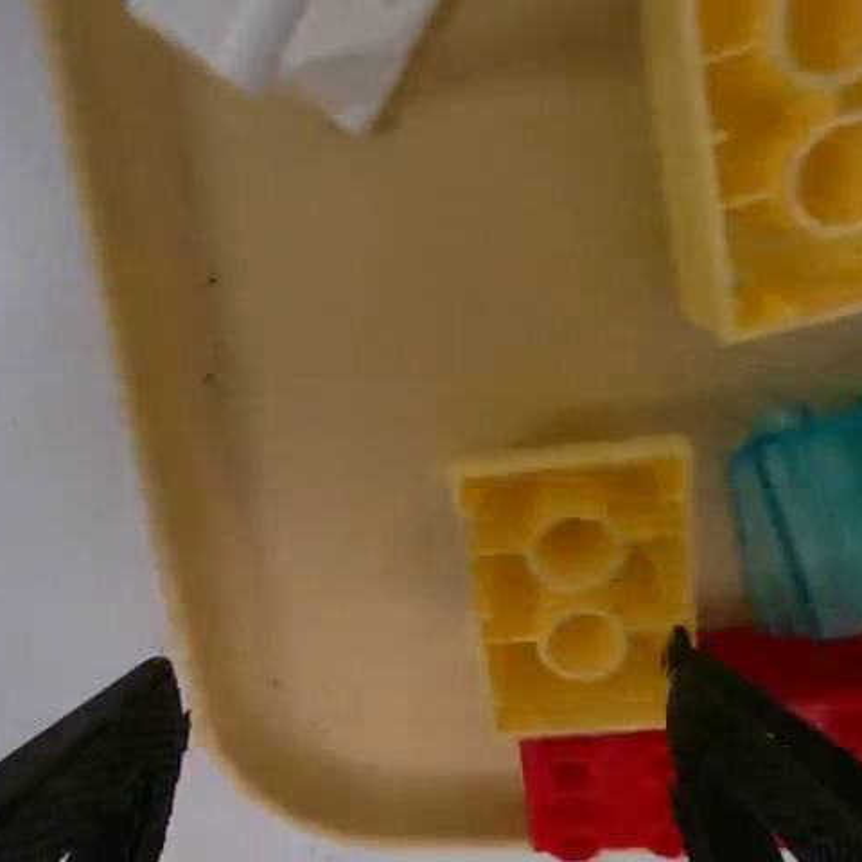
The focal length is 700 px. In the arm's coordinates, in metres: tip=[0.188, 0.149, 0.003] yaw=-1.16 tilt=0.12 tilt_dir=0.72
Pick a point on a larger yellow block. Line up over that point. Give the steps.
Larger yellow block: at (839, 171)
Going straight down, the gripper lands at: (432, 561)
Error right in the image ~ 0.048 m
Error up in the image ~ 0.066 m
Image right, in the arm's axes = (cos(yaw), sin(yaw)) = (cos(-1.16), sin(-1.16)) = (0.399, -0.917)
Image up, in the arm's axes = (-sin(yaw), cos(yaw)) = (0.917, 0.399)
Move = error right * image right + error up * image up = 0.048 * (0.399, -0.917) + 0.066 * (0.917, 0.399) = (0.080, -0.018) m
Goal = tip + move = (0.188, 0.149) + (0.080, -0.018) = (0.268, 0.131) m
Length of the move = sqrt(0.080**2 + (-0.018)**2) = 0.082 m
Lined up before moving (within 0.02 m)? 0.082 >= 0.02, so no
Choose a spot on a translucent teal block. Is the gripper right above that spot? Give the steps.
Translucent teal block: at (857, 512)
Going straight down, the gripper lands at: (432, 561)
Error right in the image ~ 0.065 m
Error up in the image ~ 0.017 m
Image right, in the arm's axes = (cos(yaw), sin(yaw)) = (cos(-1.16), sin(-1.16)) = (0.399, -0.917)
Image up, in the arm's axes = (-sin(yaw), cos(yaw)) = (0.917, 0.399)
Move = error right * image right + error up * image up = 0.065 * (0.399, -0.917) + 0.017 * (0.917, 0.399) = (0.042, -0.053) m
Goal = tip + move = (0.188, 0.149) + (0.042, -0.053) = (0.230, 0.096) m
Length of the move = sqrt(0.042**2 + (-0.053)**2) = 0.068 m
Lined up (within 0.02 m)? 0.068 >= 0.02, so no
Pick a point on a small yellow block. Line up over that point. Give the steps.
Small yellow block: at (586, 595)
Going straight down, the gripper lands at: (432, 561)
Error right in the image ~ 0.023 m
Error up in the image ~ 0.006 m (measured parallel to the ground, though from here the point appears below the landing spot)
Image right, in the arm's axes = (cos(yaw), sin(yaw)) = (cos(-1.16), sin(-1.16)) = (0.399, -0.917)
Image up, in the arm's axes = (-sin(yaw), cos(yaw)) = (0.917, 0.399)
Move = error right * image right + error up * image up = 0.023 * (0.399, -0.917) + 0.006 * (0.917, 0.399) = (0.015, -0.019) m
Goal = tip + move = (0.188, 0.149) + (0.015, -0.019) = (0.203, 0.130) m
Length of the move = sqrt(0.015**2 + (-0.019)**2) = 0.024 m
Lined up before moving (within 0.02 m)? 0.024 >= 0.02, so no
